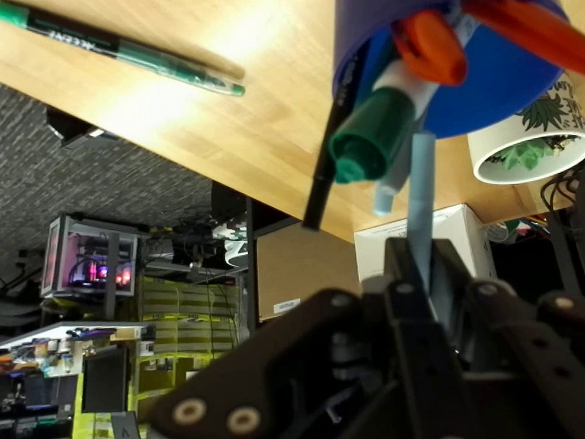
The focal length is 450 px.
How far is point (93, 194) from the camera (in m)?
2.793
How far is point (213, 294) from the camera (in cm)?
380.3
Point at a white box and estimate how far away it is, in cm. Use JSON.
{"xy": [459, 227], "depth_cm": 55.1}
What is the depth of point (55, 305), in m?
3.074
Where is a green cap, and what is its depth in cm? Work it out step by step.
Location: (367, 141)
Edges: (340, 183), (401, 92)
Size in the image = sqrt((401 - 340)^2 + (183 - 92)^2) = 110 px
Physical size: about 3.0 cm
Depth = focal length * physical size / size in the image = 450 * 3.0 / 110 = 12.3 cm
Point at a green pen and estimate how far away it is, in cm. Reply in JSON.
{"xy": [90, 38], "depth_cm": 23.9}
